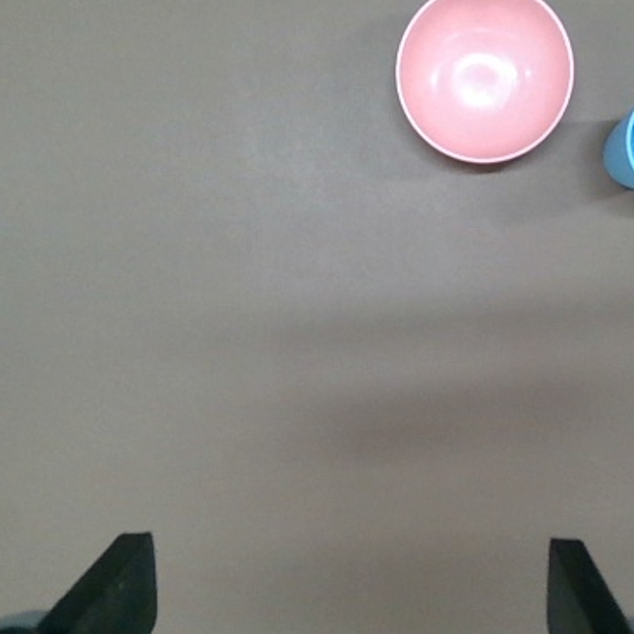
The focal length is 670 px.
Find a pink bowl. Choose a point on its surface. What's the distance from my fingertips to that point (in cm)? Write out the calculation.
Where the fingertips would meet: pixel (357, 551), depth ≈ 16.4 cm
Pink bowl: pixel (484, 54), depth ≈ 53.9 cm
Ahead = object depth - fingertip depth = 53.9 - 16.4 = 37.5 cm
Right of the fingertips ≈ 7.8 cm
Down from the fingertips ≈ -26.5 cm
Straight-line distance = √(ahead² + right² + down²) = √(37.5² + 7.8² + (-26.5)²) = 46.6 cm
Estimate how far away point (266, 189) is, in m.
0.571
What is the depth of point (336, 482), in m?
0.602
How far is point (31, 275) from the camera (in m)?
0.583
